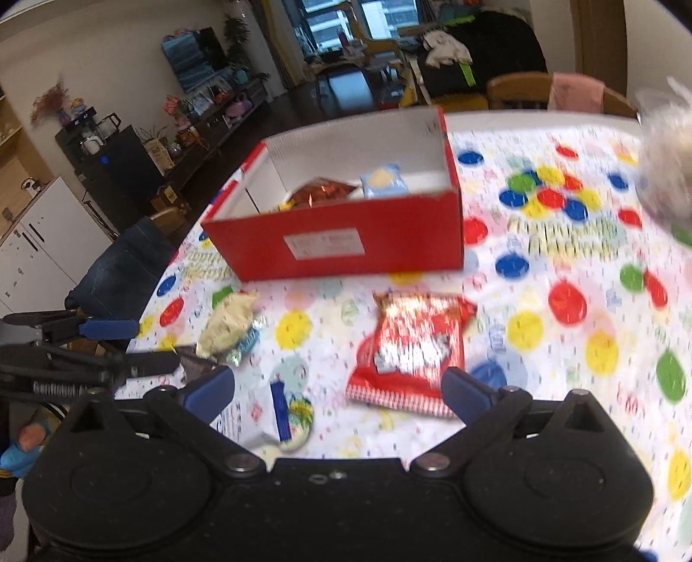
**Question:** Compute the depth of the red snack packet @ (x=411, y=346) in camera coordinates. [centimeters] Leave out the unit.
**Answer:** 26

**Question:** Compute the depth of the spot at (x=384, y=33) in camera coordinates. [centimeters] Leave out the unit.
**Answer:** 346

**Question:** Compute the depth of the spot at (x=299, y=369) in camera coordinates. [centimeters] Leave out the unit.
**Answer:** 31

**Question:** Compute the depth of the light blue packet @ (x=383, y=182) in camera coordinates. [centimeters] Leave out the unit.
**Answer:** 38

**Question:** Compute the depth of the brown packet @ (x=320, y=193) in camera coordinates. [centimeters] Leave out the unit.
**Answer:** 41

